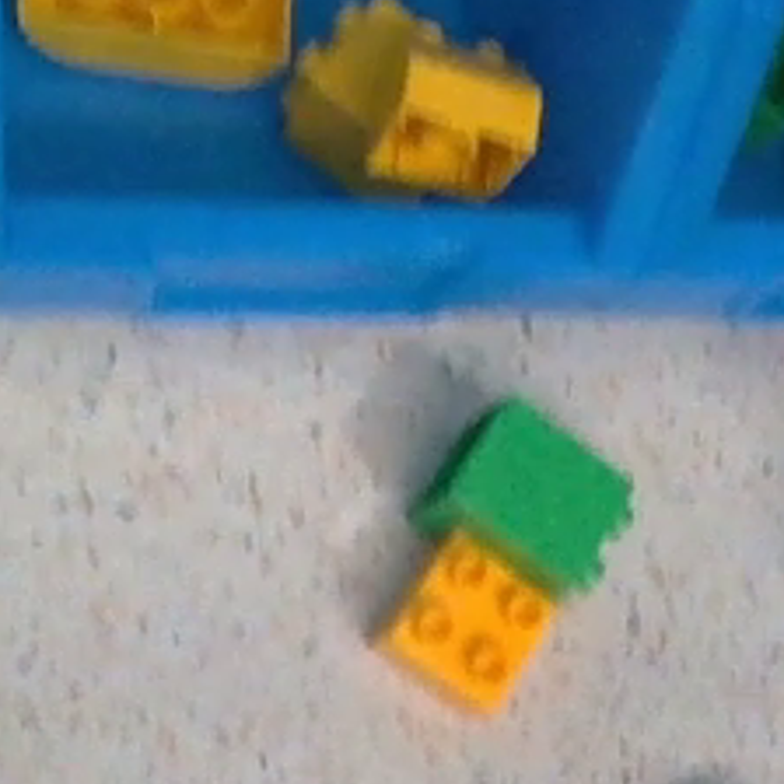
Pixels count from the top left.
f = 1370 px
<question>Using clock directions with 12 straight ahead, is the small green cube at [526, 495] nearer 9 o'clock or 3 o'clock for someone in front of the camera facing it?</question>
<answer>9 o'clock</answer>
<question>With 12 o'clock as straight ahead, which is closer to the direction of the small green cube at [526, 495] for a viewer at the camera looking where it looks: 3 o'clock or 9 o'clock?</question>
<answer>3 o'clock</answer>
